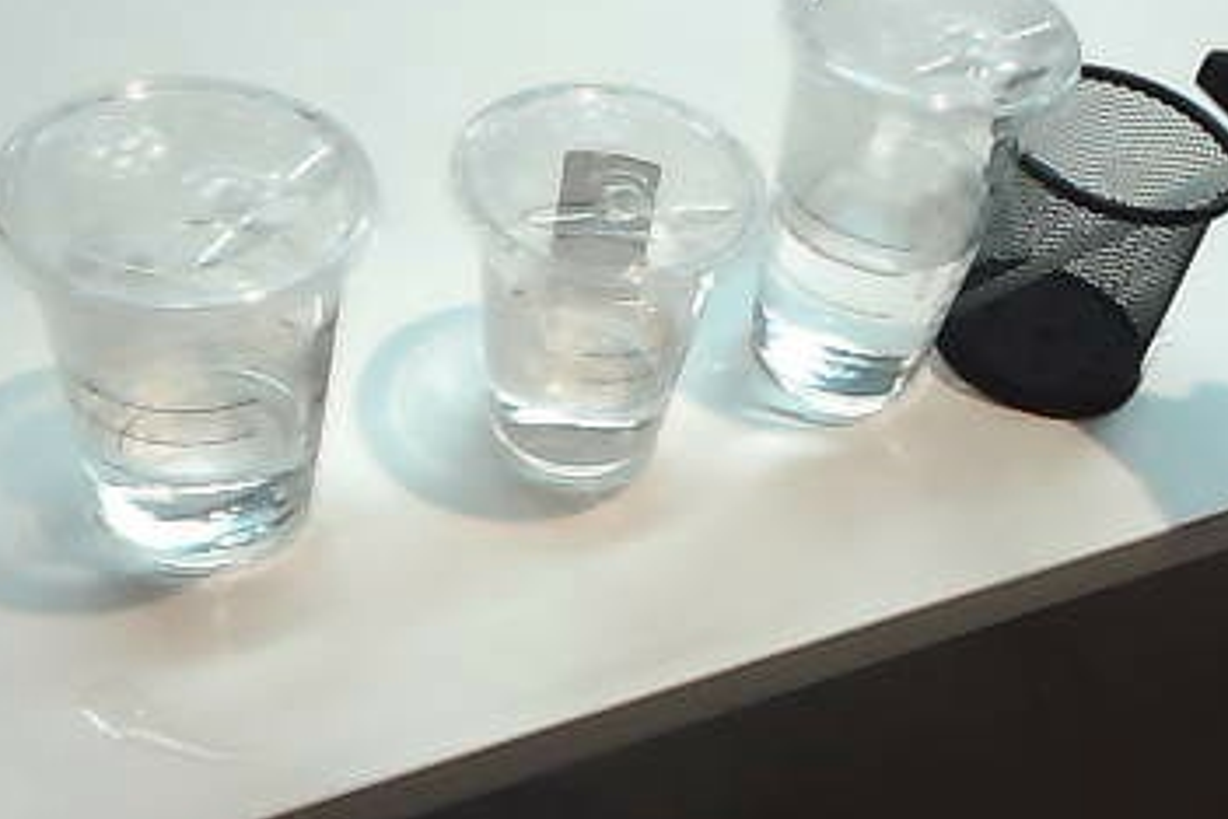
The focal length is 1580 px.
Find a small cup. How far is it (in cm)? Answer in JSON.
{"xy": [183, 218], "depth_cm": 41.2}
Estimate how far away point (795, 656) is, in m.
0.497
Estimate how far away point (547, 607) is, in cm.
49.0
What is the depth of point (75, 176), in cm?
41.2
